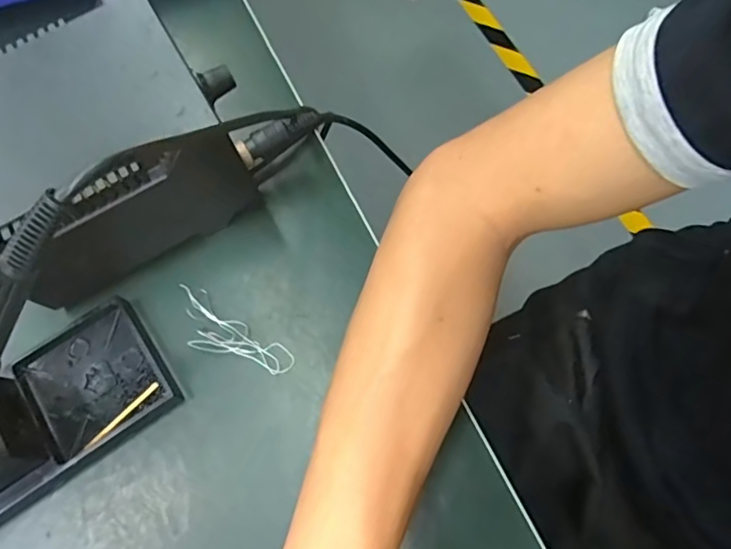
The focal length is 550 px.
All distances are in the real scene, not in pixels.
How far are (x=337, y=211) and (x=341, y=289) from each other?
53 millimetres

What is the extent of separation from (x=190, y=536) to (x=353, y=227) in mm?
196

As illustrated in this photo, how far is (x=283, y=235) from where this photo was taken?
345 millimetres

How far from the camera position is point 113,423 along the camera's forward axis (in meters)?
0.297

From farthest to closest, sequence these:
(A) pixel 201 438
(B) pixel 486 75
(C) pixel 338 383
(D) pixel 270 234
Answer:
(B) pixel 486 75 > (D) pixel 270 234 > (A) pixel 201 438 > (C) pixel 338 383

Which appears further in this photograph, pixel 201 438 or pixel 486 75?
pixel 486 75

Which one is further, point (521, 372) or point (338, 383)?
point (521, 372)

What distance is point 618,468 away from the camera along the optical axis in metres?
0.433

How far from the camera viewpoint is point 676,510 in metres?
0.406

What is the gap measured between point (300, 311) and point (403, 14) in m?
1.161

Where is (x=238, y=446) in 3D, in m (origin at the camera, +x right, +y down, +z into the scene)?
(-0.070, 0.095, 0.302)

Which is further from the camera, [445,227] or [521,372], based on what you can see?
[521,372]

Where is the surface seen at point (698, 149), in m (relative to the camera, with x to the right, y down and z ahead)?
(0.127, -0.048, 0.211)

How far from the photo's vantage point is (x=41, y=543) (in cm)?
28.5

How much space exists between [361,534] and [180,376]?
136mm

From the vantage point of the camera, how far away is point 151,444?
11.81 inches

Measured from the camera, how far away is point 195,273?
333 millimetres

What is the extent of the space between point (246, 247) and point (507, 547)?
0.734ft

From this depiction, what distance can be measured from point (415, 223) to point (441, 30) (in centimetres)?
113.9

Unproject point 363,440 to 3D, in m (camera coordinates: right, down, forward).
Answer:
(-0.001, 0.078, 0.260)

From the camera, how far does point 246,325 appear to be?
12.68 inches

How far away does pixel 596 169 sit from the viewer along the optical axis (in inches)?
9.22

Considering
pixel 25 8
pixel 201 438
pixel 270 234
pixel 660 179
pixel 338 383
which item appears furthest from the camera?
pixel 25 8
